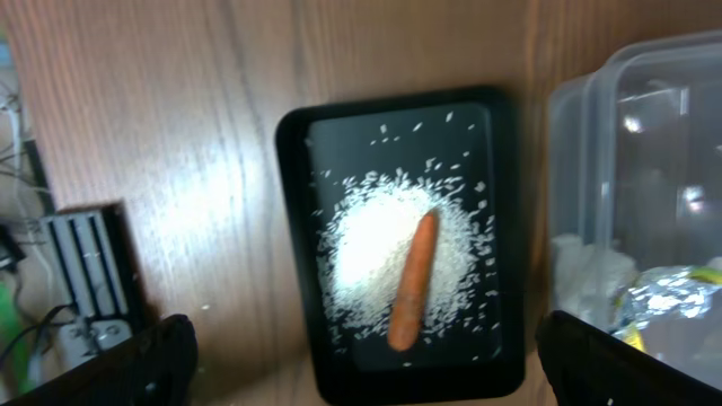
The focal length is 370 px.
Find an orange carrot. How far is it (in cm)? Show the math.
Position in the image: (412, 282)
Opposite edges: (400, 351), (426, 214)
Span in pixels = √((426 - 400)² + (351 - 214)²) = 139 px
True span ≈ 13.1 cm
Distance = focal length · true span / span in pixels = 370 · 13.1 / 139 = 34.9 cm
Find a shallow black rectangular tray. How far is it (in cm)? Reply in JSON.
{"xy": [296, 226], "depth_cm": 32.7}
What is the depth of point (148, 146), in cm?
33.6
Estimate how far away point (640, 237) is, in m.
0.333
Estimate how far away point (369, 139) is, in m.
0.324
